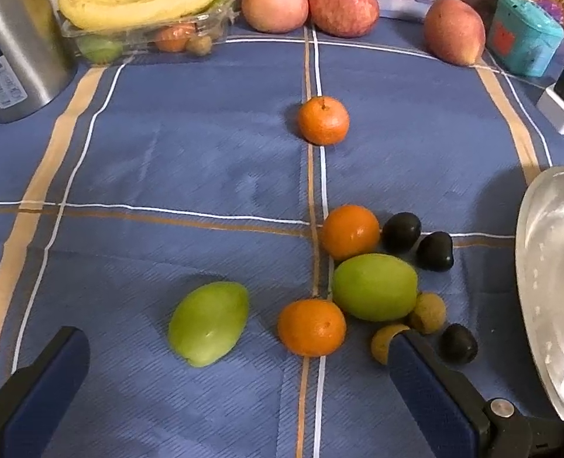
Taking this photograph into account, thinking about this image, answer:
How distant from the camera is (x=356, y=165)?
0.267 meters

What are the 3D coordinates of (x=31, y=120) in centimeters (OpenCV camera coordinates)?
(-25.1, -11.1, 28.7)

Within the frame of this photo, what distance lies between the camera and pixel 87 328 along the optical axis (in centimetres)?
19.8

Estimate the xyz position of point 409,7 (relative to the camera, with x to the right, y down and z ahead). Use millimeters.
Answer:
(172, -277, 375)

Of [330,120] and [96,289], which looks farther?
[330,120]

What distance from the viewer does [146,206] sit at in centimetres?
24.2

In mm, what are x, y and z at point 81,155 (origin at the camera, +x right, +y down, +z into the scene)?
(-168, -63, 264)

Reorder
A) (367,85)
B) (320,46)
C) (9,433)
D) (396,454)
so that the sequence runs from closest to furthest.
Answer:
1. (9,433)
2. (396,454)
3. (367,85)
4. (320,46)

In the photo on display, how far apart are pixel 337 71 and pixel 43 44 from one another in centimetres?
29.6

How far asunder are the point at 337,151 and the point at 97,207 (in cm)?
18.8

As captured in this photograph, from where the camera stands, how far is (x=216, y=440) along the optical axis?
0.172 m

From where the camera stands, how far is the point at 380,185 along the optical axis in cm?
25.8

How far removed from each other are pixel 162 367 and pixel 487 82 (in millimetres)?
411

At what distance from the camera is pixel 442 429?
2.94 inches

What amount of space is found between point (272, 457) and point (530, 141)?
345 millimetres

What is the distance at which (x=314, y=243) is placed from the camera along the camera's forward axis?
0.771 feet

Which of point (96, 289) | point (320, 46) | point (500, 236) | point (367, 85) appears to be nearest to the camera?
point (96, 289)

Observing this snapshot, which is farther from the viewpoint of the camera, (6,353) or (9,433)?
(6,353)

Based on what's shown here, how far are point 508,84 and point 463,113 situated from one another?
115 millimetres

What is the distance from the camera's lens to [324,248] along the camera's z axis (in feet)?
0.764

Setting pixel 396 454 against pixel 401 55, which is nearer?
pixel 396 454

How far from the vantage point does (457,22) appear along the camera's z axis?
30.0 centimetres

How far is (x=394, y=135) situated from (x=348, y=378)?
193 mm
